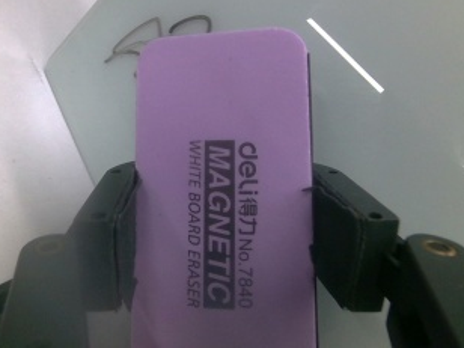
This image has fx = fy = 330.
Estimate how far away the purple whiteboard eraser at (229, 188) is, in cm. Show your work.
Actual size ≈ 4.2 cm
Opposite edges: (139, 188), (305, 188)
Size in pixels = 305 − 139 = 166 px
Depth = focal length × actual size / size in pixels = 330 × 4.2 / 166 = 8.3 cm
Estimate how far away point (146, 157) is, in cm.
8.7
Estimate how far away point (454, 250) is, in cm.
6.3
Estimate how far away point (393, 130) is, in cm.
10.0
